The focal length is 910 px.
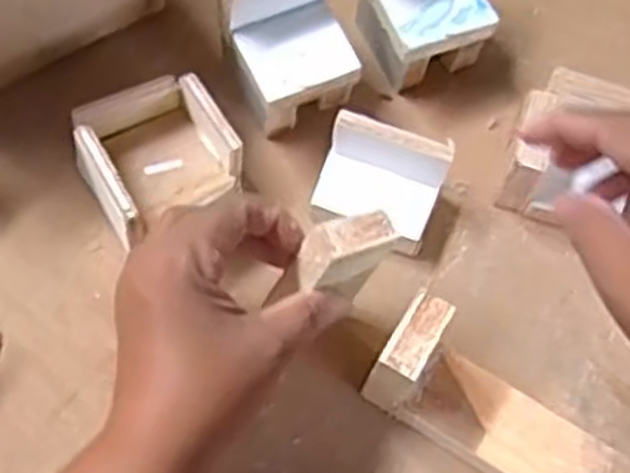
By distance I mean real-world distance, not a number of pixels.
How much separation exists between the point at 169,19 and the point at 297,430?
25.7cm

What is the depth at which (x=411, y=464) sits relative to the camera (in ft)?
1.479

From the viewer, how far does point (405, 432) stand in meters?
0.457

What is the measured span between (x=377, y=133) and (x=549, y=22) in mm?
165

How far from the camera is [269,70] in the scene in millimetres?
476

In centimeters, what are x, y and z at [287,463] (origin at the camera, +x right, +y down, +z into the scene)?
(-1.3, 10.8, 44.2)

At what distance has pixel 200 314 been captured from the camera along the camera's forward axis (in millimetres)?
368

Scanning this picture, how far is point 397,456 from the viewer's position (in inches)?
17.79

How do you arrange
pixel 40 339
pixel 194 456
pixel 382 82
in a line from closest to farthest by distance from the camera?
pixel 194 456 < pixel 40 339 < pixel 382 82

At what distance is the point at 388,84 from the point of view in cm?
53.3

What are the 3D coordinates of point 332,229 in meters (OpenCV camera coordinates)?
(0.007, -0.003, 0.395)

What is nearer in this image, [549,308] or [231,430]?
[231,430]

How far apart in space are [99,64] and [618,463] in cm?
34.9

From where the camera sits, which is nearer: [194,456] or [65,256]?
[194,456]

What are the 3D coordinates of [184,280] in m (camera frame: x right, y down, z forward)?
(-0.053, 0.017, 0.366)

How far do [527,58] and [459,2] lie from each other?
6.9 centimetres

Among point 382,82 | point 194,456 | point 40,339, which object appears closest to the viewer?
point 194,456

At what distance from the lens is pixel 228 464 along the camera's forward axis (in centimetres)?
43.4

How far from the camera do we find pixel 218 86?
1.746ft

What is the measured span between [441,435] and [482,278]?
0.303ft

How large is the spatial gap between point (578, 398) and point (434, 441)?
82 mm

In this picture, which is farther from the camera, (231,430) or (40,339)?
(40,339)

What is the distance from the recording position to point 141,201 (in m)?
0.468
